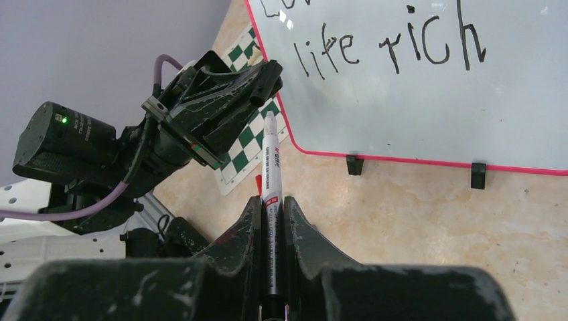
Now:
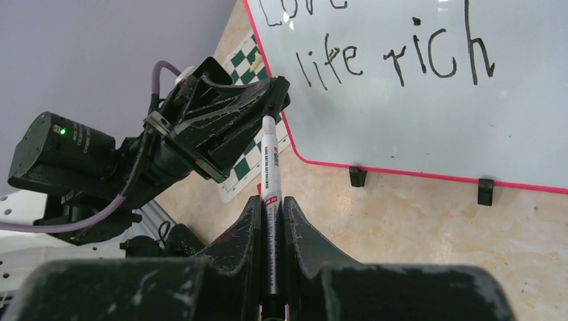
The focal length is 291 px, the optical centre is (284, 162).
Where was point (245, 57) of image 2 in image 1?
[242, 51]
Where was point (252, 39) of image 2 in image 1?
[250, 33]
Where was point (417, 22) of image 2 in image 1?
[411, 10]
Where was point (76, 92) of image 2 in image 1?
[74, 87]
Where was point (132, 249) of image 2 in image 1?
[131, 241]
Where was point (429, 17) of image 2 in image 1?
[423, 4]
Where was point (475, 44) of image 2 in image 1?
[467, 30]
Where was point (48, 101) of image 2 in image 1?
[48, 94]
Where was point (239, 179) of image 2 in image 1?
[238, 171]
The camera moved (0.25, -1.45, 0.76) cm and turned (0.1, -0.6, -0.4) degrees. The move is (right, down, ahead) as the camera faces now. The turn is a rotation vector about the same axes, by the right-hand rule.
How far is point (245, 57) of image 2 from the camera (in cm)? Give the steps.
Match in image 1: (242, 51)
Lens distortion: small
Corrected for the turn = (242, 51) rotated by (-0.1, 0.6, 0.4) degrees = (246, 51)
Parallax in y = 51 - 57 = -6 px, too small to triangulate
Depth by eye ≈ 67.4 cm
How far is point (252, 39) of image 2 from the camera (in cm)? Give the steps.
Match in image 1: (250, 33)
Lens distortion: small
Corrected for the turn = (250, 33) rotated by (-0.1, 0.6, 0.4) degrees = (254, 34)
Parallax in y = 34 - 39 = -5 px, too small to triangulate
Depth by eye ≈ 67.1 cm
